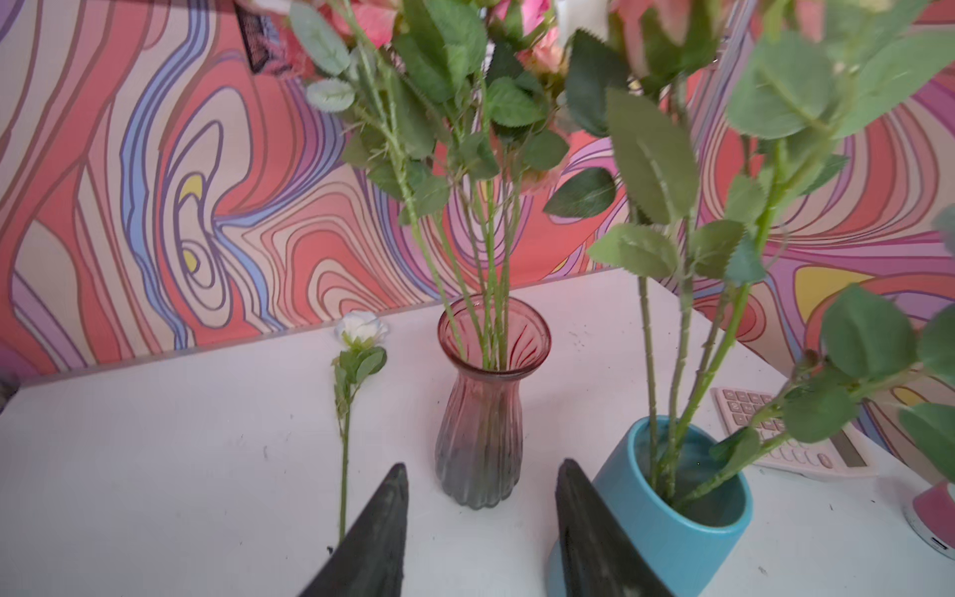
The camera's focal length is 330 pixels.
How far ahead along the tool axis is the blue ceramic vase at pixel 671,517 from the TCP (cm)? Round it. Approx. 5 cm.
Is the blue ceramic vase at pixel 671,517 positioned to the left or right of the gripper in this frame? right
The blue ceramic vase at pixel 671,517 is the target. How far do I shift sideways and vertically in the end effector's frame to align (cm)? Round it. Right by 11 cm, down by 10 cm.
